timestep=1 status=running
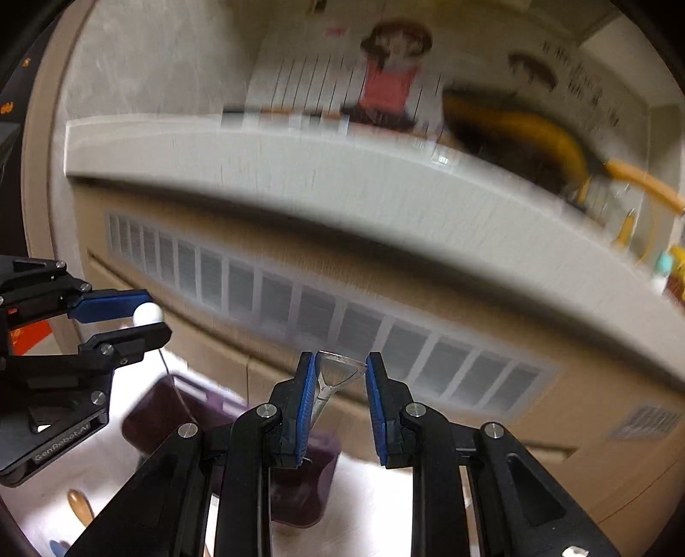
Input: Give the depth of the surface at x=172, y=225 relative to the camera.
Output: Approximately 23 centimeters
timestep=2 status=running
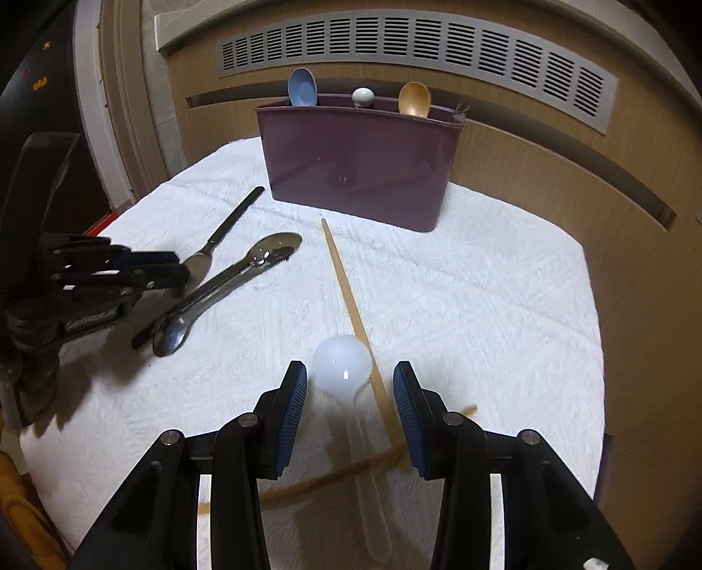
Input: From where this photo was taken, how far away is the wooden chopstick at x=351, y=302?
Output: Approximately 18 centimeters
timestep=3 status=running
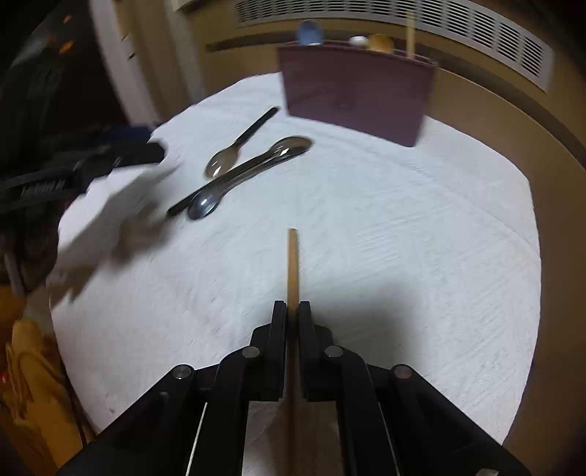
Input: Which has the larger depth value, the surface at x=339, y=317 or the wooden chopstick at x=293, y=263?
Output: The wooden chopstick at x=293, y=263
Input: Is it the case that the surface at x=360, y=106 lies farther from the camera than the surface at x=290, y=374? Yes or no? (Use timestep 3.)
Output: Yes
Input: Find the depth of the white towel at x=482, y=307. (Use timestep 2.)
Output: Approximately 18 centimeters
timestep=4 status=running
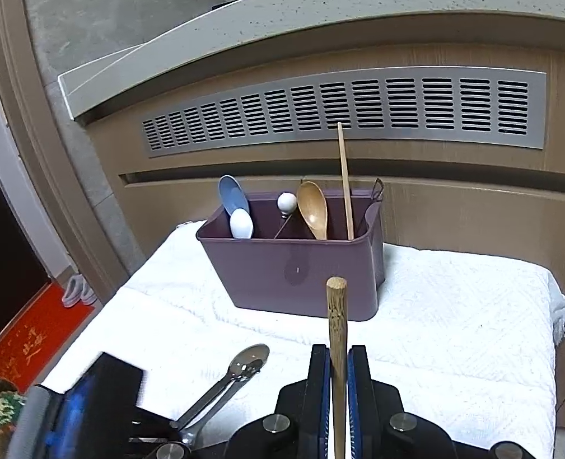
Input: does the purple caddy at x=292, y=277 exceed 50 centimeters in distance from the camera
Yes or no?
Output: No
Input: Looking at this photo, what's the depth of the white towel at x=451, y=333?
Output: Approximately 29 centimeters
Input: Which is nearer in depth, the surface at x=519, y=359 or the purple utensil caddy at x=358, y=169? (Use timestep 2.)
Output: The surface at x=519, y=359
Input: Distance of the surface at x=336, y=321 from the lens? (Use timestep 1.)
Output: Approximately 21 centimeters
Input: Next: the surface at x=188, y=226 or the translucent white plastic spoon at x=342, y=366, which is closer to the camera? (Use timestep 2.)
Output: The translucent white plastic spoon at x=342, y=366
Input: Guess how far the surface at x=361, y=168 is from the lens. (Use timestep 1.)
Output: Approximately 14 centimeters
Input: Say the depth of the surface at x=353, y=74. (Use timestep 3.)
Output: Approximately 18 centimeters
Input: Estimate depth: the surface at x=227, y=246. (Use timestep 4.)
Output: Approximately 35 centimeters
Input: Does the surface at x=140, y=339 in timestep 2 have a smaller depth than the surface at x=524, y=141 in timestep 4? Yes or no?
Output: Yes
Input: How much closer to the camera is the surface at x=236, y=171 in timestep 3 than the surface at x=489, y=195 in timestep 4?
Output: 12 centimeters
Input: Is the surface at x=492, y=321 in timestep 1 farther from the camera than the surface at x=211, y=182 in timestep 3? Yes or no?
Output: No
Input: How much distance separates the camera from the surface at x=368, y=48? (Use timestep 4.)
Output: Approximately 31 centimeters
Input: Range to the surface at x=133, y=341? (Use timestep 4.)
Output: Approximately 41 centimeters
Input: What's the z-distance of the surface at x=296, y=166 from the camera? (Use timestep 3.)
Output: Approximately 20 centimeters
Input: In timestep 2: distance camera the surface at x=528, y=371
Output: Approximately 15 centimeters
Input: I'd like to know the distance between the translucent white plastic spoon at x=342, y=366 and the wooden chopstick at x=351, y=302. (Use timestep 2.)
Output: Approximately 5 centimeters
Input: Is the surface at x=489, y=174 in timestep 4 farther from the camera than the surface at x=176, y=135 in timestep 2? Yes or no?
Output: No
